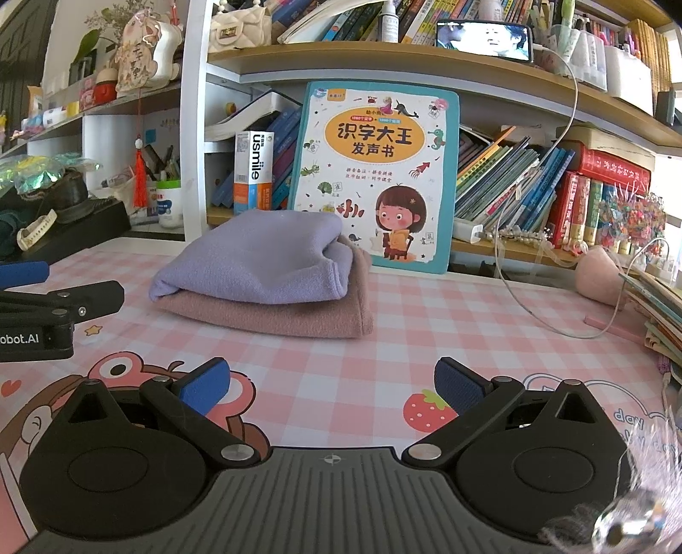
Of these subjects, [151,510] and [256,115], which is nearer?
[151,510]

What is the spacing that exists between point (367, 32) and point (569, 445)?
589mm

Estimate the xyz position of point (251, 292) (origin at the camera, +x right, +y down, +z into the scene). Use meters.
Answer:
(-0.064, 0.006, 0.252)

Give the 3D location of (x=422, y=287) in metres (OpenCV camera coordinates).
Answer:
(0.114, 0.003, 0.386)

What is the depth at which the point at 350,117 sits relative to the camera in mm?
437

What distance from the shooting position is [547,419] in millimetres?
57

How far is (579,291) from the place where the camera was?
38.0 centimetres

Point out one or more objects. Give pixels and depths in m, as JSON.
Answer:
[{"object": "printed strawberry", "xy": [426, 409], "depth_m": 0.196}]

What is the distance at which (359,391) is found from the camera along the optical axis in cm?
21.2

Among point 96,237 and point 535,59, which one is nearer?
point 535,59

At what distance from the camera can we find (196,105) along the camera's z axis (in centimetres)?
42.7

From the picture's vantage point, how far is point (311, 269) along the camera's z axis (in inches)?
9.86

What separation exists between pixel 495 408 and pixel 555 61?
0.512 metres

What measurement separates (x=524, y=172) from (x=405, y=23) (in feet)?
1.063

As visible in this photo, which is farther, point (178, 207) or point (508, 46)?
point (178, 207)

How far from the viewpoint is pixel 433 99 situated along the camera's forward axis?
408mm

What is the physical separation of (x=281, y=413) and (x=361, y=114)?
16.70 inches

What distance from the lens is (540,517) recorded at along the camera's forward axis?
32mm
